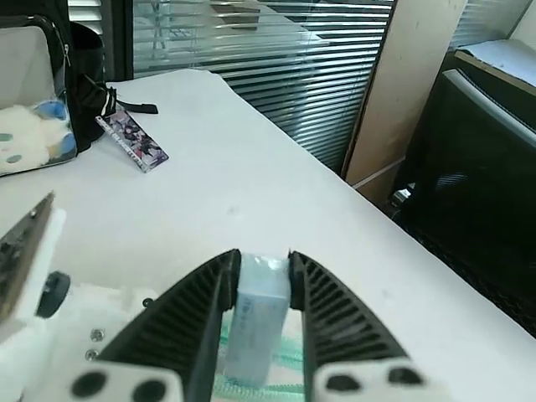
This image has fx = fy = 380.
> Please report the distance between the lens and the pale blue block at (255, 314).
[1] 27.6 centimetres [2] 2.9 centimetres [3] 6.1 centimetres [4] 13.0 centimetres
[4]
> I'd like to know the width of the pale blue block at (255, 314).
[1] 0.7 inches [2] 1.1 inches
[1]
